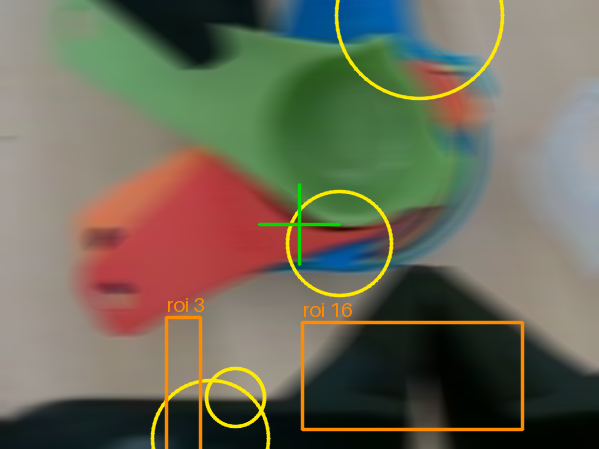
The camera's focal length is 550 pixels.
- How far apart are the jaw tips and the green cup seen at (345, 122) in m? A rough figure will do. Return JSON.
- {"result_m": 0.06}
